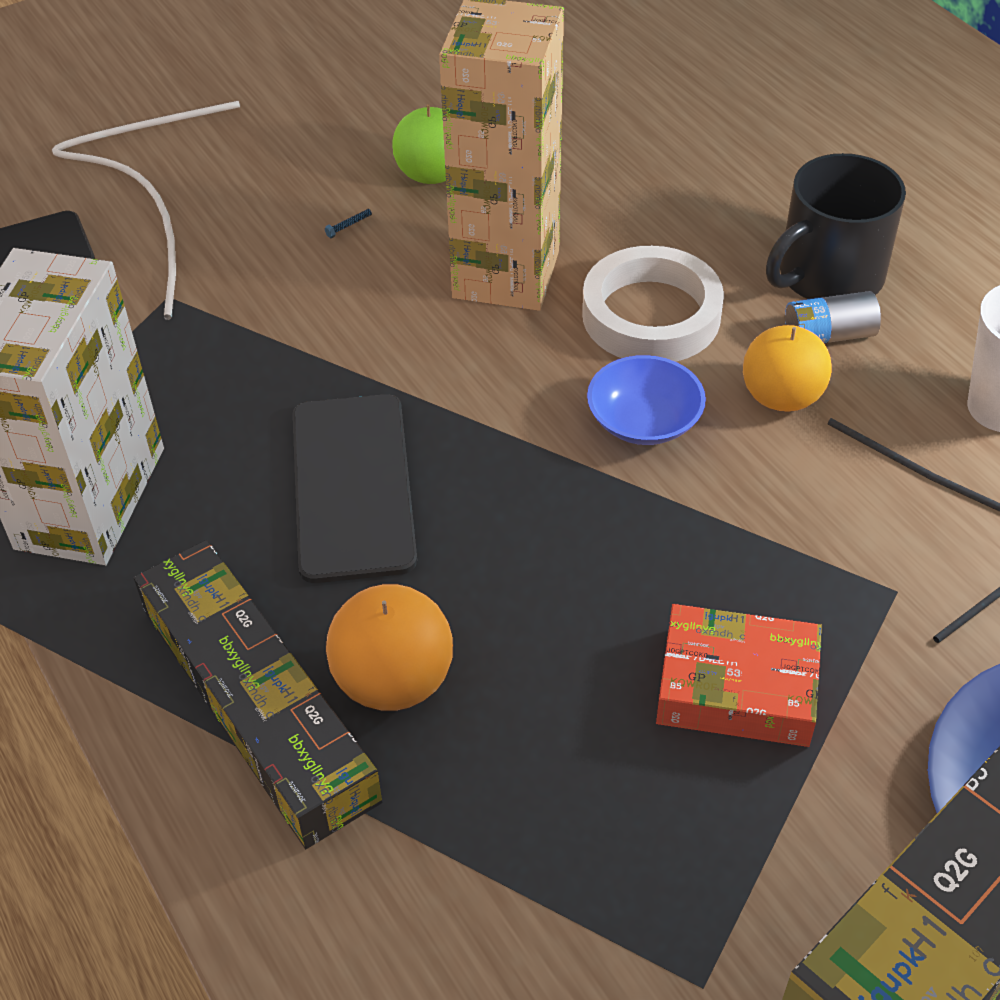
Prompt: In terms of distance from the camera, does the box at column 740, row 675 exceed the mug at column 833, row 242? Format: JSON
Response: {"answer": false}

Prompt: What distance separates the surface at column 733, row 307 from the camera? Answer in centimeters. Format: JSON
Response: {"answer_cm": 112.1}

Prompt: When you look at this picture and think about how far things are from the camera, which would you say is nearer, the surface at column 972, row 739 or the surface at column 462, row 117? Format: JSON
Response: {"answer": "surface at column 972, row 739"}

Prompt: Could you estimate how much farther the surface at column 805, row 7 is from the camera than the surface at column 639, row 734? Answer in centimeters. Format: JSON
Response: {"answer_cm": 50.1}

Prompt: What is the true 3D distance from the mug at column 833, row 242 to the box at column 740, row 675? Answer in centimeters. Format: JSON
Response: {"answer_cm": 36.6}

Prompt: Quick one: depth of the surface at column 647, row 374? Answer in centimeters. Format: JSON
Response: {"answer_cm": 105.7}

